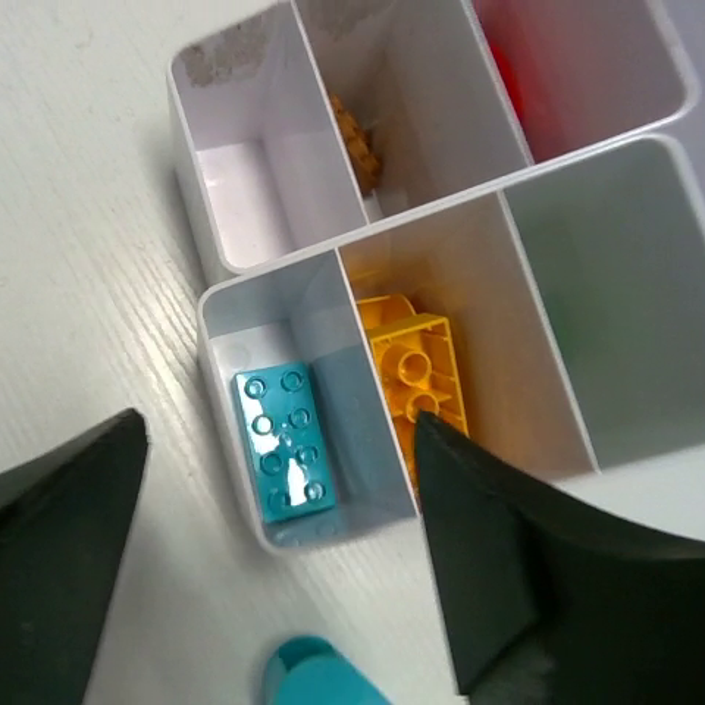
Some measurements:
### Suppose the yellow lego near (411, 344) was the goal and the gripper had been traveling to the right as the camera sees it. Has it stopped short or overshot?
stopped short

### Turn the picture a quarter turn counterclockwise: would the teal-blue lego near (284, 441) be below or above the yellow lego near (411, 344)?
below

